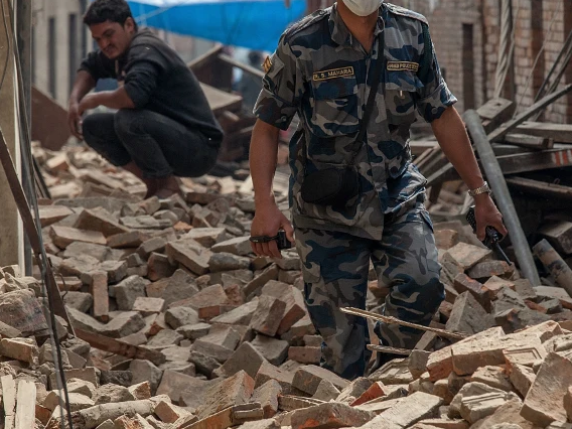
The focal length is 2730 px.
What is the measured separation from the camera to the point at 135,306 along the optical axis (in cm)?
1642

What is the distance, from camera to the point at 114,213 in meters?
20.2

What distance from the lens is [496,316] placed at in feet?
45.7

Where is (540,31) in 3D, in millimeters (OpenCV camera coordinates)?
(3153, -2267, 33769)

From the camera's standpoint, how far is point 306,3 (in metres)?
69.6

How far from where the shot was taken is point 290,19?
2400 inches

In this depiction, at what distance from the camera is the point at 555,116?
102 feet

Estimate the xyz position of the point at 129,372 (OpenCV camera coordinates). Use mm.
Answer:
(-787, 792, 13768)

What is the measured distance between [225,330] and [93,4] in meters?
5.74

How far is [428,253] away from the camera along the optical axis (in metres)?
11.8

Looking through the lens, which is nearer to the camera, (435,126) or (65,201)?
(435,126)

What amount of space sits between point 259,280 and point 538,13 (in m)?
17.6

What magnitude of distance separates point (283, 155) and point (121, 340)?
23239 millimetres

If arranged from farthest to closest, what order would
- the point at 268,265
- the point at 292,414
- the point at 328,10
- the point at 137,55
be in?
the point at 137,55 > the point at 268,265 > the point at 328,10 > the point at 292,414

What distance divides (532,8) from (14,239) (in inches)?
692

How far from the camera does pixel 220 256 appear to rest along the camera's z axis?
17.6 m

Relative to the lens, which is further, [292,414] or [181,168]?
[181,168]

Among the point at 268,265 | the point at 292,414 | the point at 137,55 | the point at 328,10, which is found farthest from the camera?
the point at 137,55

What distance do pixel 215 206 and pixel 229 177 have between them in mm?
8746

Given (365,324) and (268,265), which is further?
(268,265)

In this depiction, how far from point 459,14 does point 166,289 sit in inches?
989

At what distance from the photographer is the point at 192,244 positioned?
18.1 m

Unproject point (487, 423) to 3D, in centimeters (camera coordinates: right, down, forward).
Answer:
(62, 64, 831)
